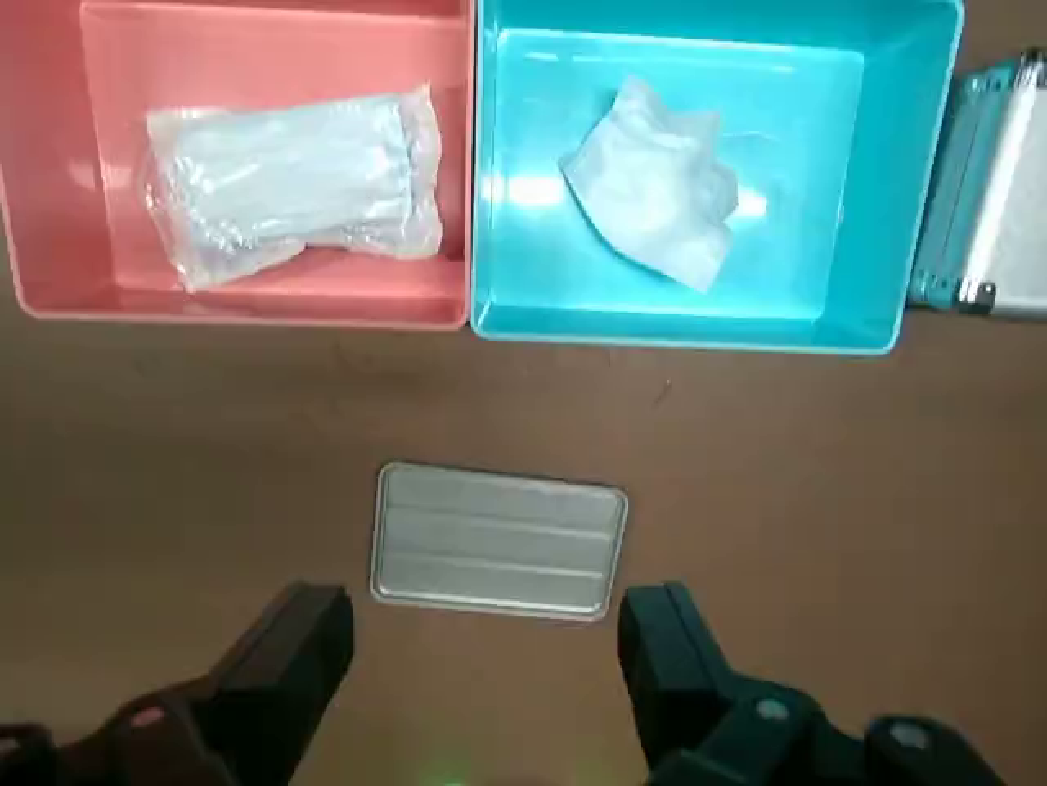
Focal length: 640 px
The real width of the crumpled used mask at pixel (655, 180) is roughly 5 inches.
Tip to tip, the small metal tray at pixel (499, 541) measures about 9 inches.
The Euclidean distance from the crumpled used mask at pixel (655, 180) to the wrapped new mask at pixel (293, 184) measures 11 inches.
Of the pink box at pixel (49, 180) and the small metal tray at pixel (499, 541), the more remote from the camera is the small metal tray.
